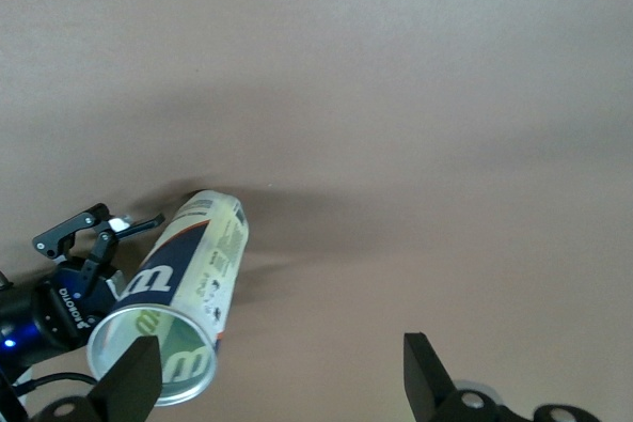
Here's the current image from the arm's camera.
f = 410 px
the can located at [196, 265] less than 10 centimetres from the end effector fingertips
no
